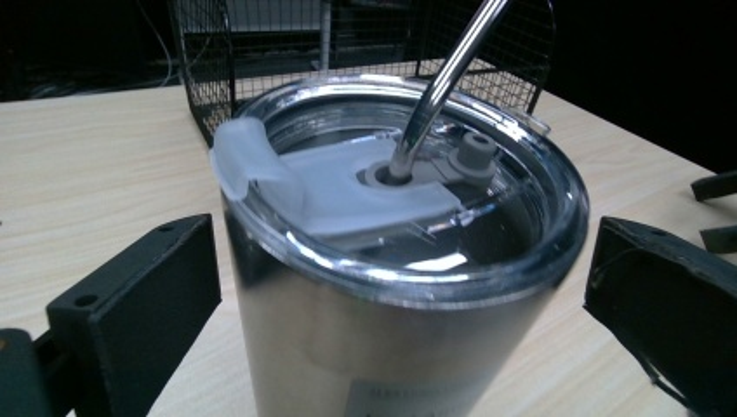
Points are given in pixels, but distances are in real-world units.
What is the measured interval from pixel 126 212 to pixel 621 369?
37.8cm

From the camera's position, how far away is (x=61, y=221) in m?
0.28

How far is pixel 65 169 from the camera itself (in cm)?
32.9

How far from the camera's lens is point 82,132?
1.229 feet

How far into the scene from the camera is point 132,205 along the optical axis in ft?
0.99

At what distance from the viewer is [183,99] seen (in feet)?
1.49

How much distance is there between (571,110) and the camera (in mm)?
559

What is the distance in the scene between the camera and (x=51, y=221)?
282mm

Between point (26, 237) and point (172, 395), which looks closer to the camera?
point (172, 395)

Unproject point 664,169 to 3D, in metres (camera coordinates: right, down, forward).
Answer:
(0.362, -0.047, 0.452)

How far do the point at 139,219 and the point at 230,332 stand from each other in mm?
126

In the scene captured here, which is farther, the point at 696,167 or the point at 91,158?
the point at 696,167

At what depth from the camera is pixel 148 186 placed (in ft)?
1.06

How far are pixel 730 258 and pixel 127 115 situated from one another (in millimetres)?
596

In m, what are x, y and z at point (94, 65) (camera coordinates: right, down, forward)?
(-1.204, -0.632, 1.650)

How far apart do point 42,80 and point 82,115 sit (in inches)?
75.03
